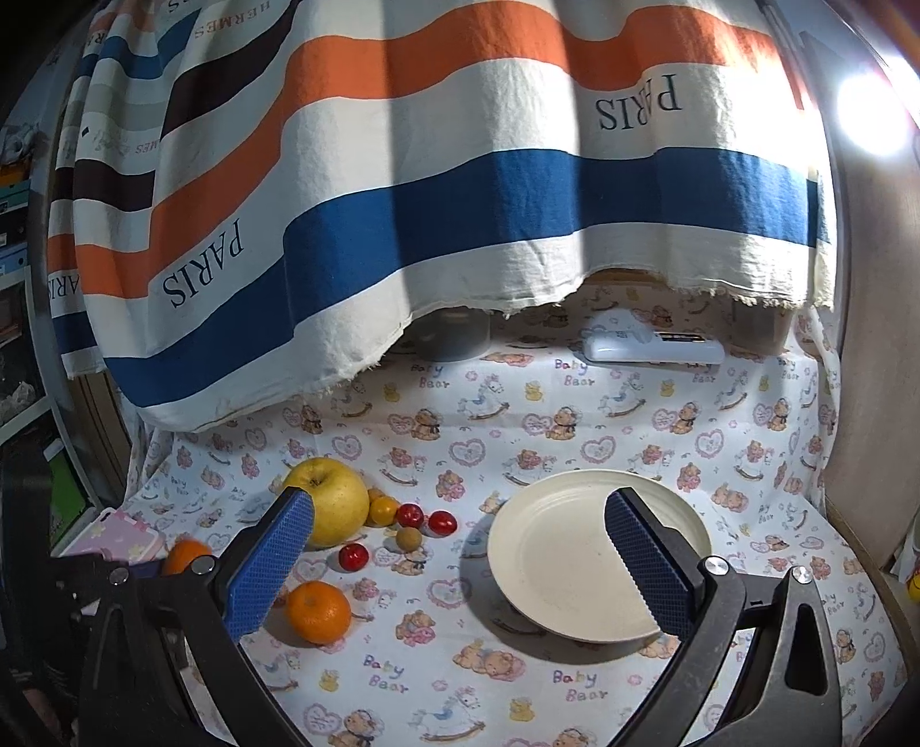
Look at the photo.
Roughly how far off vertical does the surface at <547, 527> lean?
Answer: Roughly 85 degrees
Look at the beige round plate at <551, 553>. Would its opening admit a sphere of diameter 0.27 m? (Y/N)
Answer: N
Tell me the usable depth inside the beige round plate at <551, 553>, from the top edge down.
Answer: Roughly 0.02 m
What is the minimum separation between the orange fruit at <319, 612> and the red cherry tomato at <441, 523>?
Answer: Roughly 0.11 m
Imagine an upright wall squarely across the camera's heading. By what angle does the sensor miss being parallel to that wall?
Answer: Roughly 21 degrees
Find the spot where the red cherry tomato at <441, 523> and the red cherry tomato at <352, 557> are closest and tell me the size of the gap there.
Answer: Roughly 0.06 m
